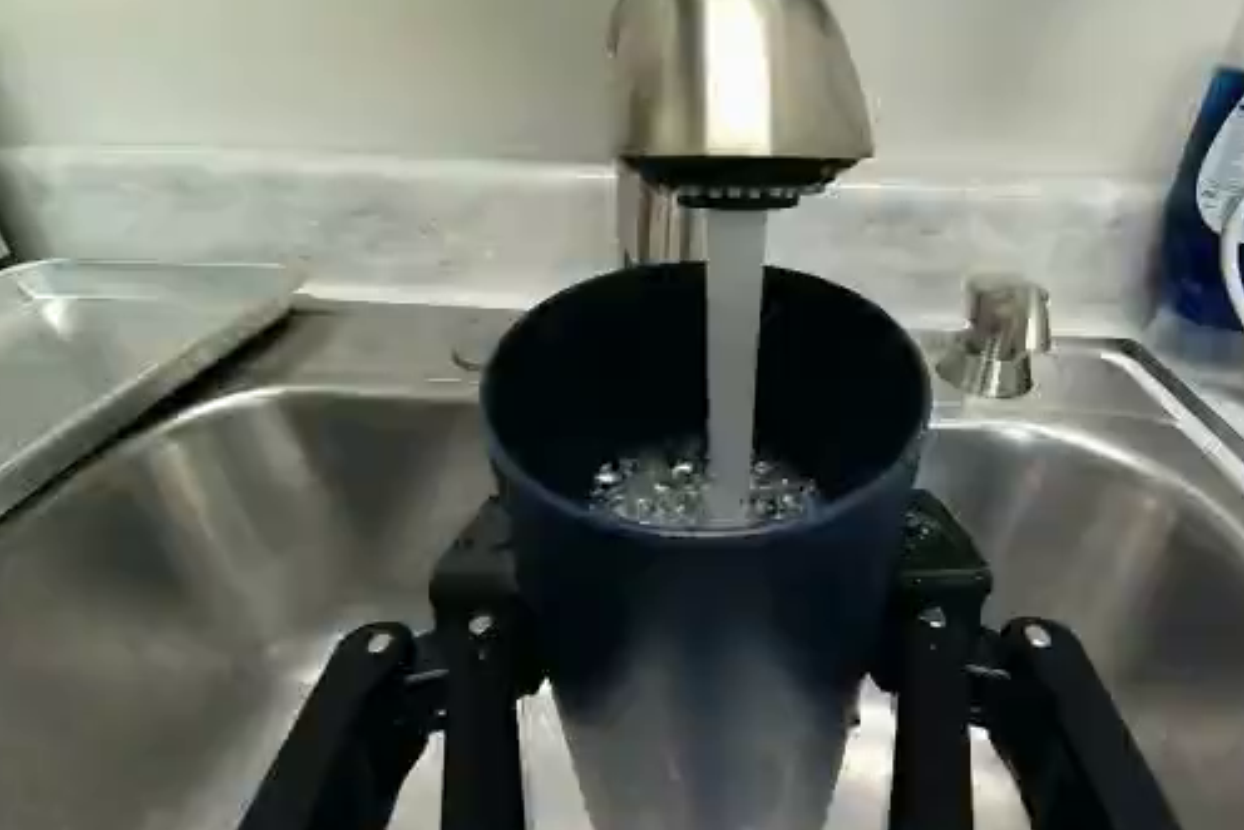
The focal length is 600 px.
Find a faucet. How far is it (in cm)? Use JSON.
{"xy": [1006, 307], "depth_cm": 31.9}
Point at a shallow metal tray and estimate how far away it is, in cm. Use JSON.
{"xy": [13, 374], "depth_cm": 35.2}
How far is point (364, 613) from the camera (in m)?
0.395
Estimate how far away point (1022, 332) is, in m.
0.321
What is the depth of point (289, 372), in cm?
35.5
